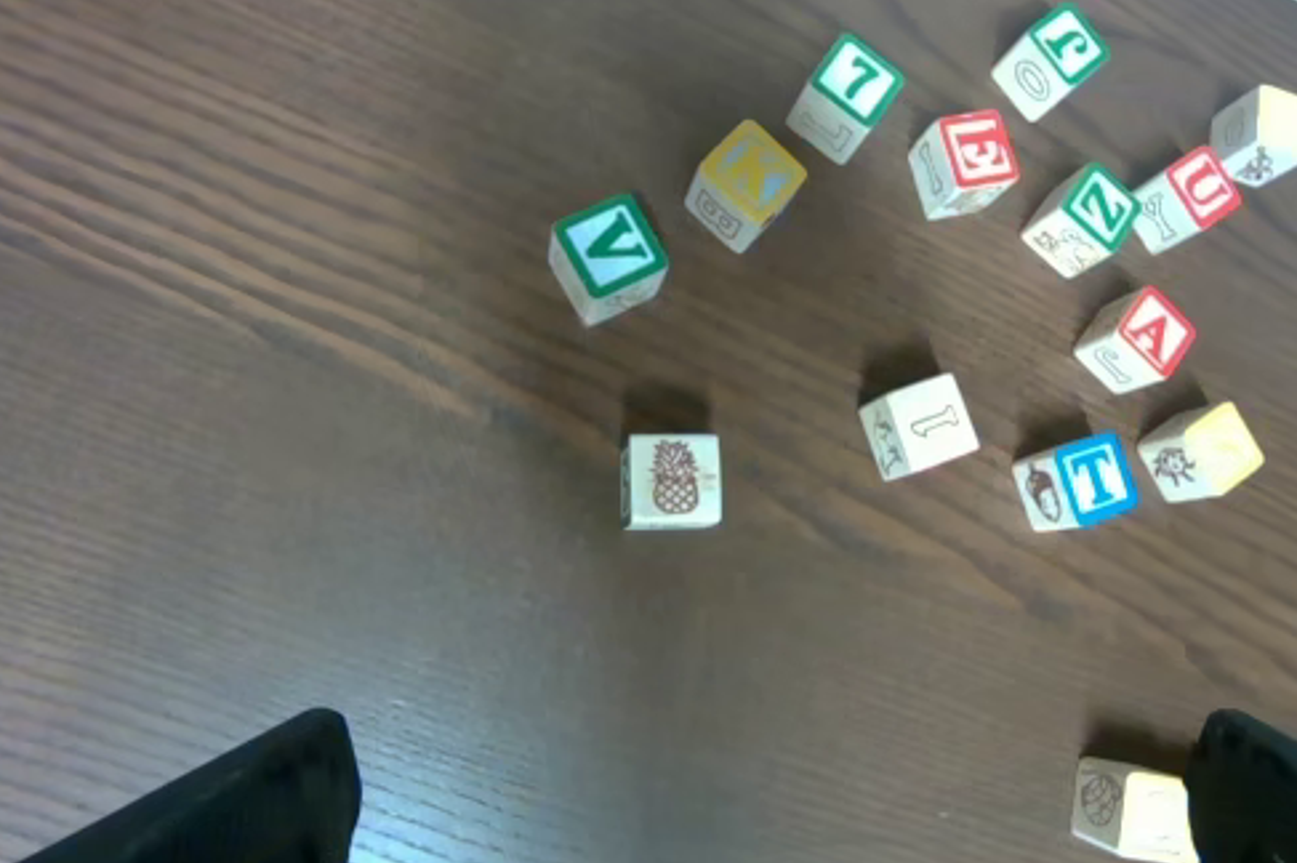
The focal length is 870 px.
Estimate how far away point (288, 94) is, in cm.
30.2
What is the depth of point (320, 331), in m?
0.29
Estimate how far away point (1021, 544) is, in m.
0.35
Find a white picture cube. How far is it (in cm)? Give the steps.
Pixel: (922, 432)
Opposite edges: (872, 444), (964, 410)
Size in pixels = sqrt((964 - 872)**2 + (444 - 410)**2) = 98 px
True size ~ 3.6 cm
Distance from the camera = focal length * true size / size in pixels = 870 * 3.6 / 98 = 32.0 cm
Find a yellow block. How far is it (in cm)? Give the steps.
Pixel: (749, 166)
Opposite edges: (723, 142), (785, 204)
Size in pixels = sqrt((785 - 723)**2 + (204 - 142)**2) = 88 px
True size ~ 3.1 cm
Distance from the camera = focal length * true size / size in pixels = 870 * 3.1 / 88 = 30.6 cm
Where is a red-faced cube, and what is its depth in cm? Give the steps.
Pixel: (962, 161)
Opposite edges: (914, 178), (1014, 149)
Size in pixels = sqrt((1014 - 914)**2 + (178 - 149)**2) = 104 px
True size ~ 4.1 cm
Distance from the camera = focal length * true size / size in pixels = 870 * 4.1 / 104 = 34.3 cm
